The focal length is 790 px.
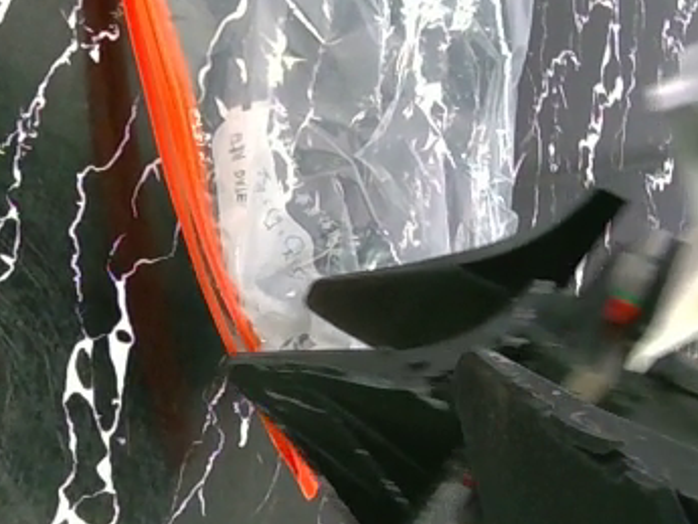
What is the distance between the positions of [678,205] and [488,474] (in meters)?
0.651

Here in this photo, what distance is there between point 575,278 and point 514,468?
0.159 m

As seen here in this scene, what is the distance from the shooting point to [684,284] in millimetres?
200

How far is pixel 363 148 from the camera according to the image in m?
0.393

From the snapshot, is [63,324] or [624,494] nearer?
[624,494]

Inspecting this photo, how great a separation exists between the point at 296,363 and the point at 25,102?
127 mm

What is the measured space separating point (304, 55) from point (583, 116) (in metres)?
0.289

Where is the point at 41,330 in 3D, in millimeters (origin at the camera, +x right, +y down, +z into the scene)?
(-104, 23, 255)

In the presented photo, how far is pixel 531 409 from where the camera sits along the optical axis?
0.118 m

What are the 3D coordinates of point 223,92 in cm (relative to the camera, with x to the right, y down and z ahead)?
(-5.3, -7.1, 32.6)

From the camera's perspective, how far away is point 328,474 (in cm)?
25.2

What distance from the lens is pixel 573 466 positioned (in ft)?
0.327

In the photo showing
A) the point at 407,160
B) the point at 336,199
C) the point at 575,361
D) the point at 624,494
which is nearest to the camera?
the point at 624,494

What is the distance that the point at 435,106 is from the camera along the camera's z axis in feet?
1.458

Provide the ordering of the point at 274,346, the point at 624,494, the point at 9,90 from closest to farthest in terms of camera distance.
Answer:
the point at 624,494 → the point at 9,90 → the point at 274,346

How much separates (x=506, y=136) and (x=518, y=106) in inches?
1.08

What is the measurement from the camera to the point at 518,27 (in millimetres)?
522

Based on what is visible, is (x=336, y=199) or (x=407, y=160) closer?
(x=336, y=199)

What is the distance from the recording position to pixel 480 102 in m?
0.480

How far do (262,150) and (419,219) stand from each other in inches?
4.59

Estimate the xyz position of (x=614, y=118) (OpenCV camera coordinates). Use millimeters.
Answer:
(198, -109, 626)

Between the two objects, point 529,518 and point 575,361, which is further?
point 575,361

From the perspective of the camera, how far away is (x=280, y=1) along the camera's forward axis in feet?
1.166
